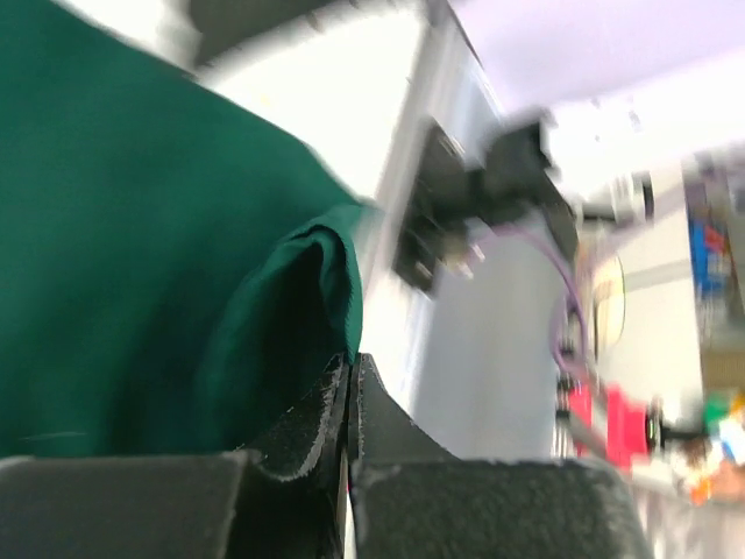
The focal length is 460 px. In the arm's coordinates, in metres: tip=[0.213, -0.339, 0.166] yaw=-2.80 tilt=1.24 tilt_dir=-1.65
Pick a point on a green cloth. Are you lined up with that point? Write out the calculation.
Green cloth: pixel (182, 294)
Spot straight below the gripper: (191, 361)
Gap right in the image ≈ -0.007 m
Gap up in the image ≈ 0.031 m
Image right, in the arm's axes = (cos(yaw), sin(yaw)) = (cos(-2.80), sin(-2.80)) = (-0.942, -0.335)
Image up, in the arm's axes = (-sin(yaw), cos(yaw)) = (0.335, -0.942)
Move = gap right × image right + gap up × image up = -0.007 × (-0.942, -0.335) + 0.031 × (0.335, -0.942) = (0.017, -0.027) m
Goal = tip + move = (0.213, -0.339) + (0.017, -0.027) = (0.230, -0.366) m
Length of the move = √(0.017² + (-0.027)²) = 0.032 m
Lined up (within 0.02 m)? 0.032 ≥ 0.02, so no
